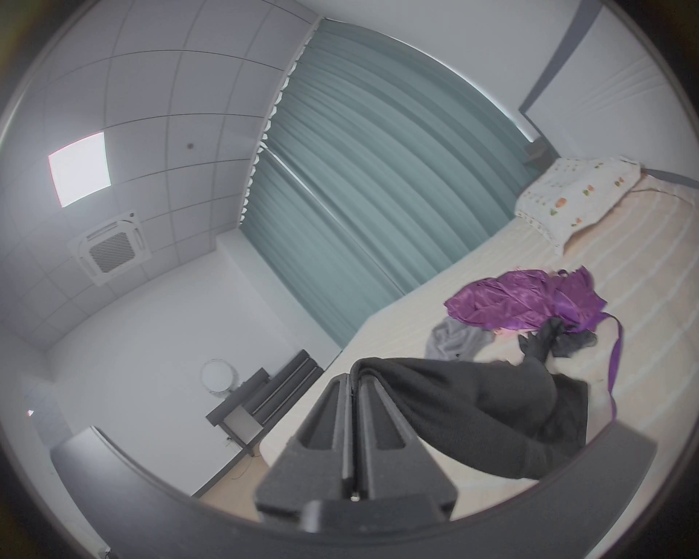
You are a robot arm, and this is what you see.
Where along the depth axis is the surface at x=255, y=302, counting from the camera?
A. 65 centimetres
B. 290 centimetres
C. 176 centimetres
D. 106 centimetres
B

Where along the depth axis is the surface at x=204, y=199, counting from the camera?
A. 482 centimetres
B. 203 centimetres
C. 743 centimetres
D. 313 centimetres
B

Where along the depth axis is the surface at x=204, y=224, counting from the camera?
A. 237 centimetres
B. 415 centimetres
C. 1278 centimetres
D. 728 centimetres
A

